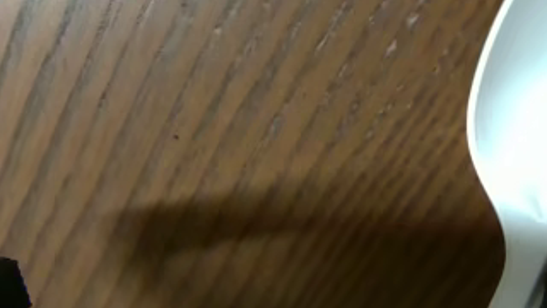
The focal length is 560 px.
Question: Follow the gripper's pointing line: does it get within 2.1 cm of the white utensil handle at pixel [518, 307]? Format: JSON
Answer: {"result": false}

